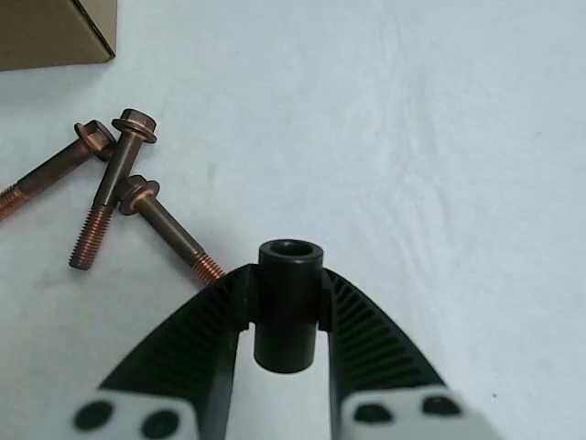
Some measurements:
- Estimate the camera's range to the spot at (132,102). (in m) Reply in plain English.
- Roughly 0.208 m.
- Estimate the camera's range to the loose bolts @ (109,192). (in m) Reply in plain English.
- Roughly 0.184 m.
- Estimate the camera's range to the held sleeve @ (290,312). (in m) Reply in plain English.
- Roughly 0.126 m.
